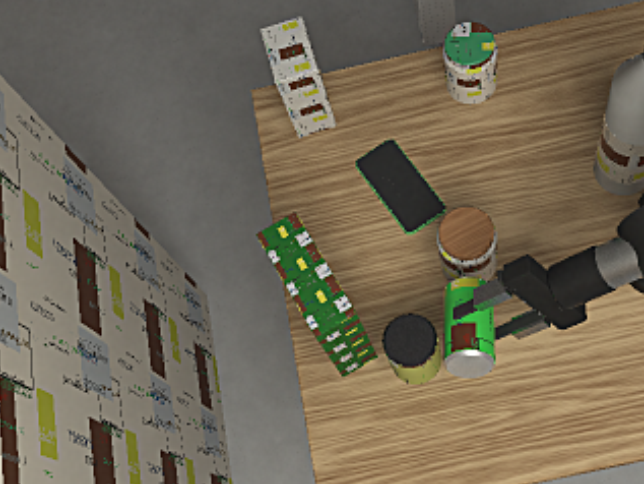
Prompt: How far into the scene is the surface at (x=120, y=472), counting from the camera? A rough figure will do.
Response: 1.5 meters.

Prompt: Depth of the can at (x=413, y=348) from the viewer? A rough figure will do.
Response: 1.2 meters.

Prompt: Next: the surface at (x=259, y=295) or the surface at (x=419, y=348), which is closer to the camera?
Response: The surface at (x=419, y=348).

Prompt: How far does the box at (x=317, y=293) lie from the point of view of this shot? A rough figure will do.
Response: 1.1 meters.

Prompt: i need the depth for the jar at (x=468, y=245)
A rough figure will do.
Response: 1.2 meters.

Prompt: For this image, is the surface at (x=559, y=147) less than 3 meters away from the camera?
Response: Yes.

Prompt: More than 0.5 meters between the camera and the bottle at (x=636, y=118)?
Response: Yes.

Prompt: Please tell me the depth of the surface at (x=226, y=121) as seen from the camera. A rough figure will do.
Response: 2.5 meters.

